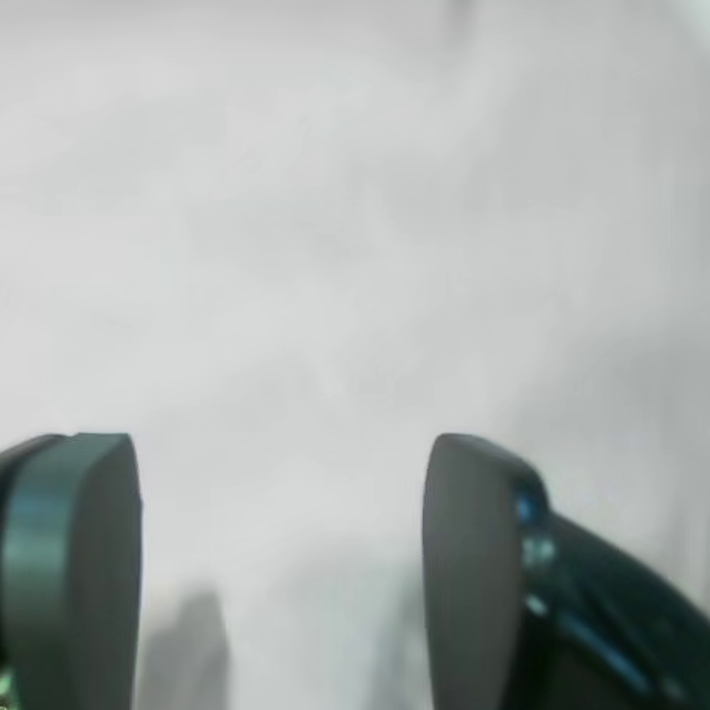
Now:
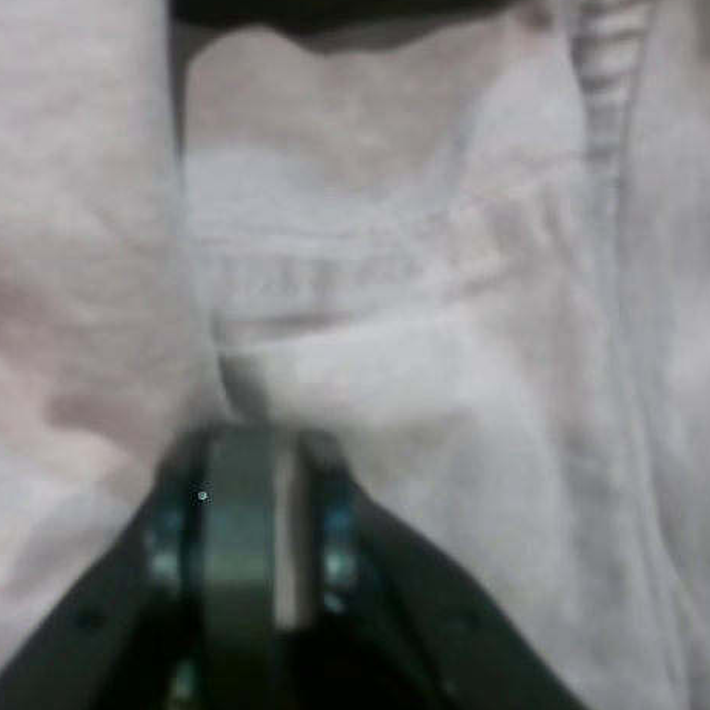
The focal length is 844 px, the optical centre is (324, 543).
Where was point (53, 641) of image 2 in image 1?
on the gripper
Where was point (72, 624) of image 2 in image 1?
on the gripper
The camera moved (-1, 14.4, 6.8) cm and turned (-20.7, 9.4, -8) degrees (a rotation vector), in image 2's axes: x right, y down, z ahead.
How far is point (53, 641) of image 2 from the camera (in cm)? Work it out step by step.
Match in image 1: it moves with the camera, so can't triangulate
Estimated depth ≈ 8.1 cm
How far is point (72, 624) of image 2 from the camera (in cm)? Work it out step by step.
Match in image 1: it moves with the camera, so can't triangulate
Estimated depth ≈ 8.4 cm
